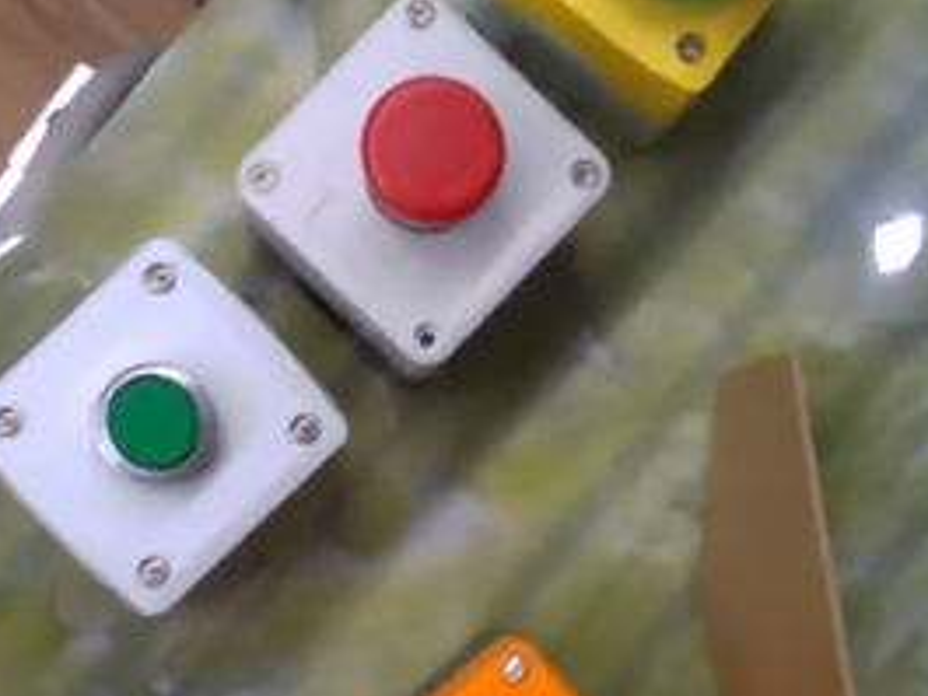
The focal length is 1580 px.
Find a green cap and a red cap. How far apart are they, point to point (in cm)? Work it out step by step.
Green cap: pixel (155, 417), depth ≈ 37.8 cm
Red cap: pixel (435, 145), depth ≈ 37.0 cm
Gap in the image plane ≈ 9.2 cm
Depth gap = 37.8 - 37.0 = 0.8 cm
Total distance = √(gap in the image plane² + depth gap²) = √(9.2² + 0.8²) = 9.2 cm
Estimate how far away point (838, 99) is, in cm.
47.1
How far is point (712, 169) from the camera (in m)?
0.470
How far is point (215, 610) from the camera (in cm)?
46.6
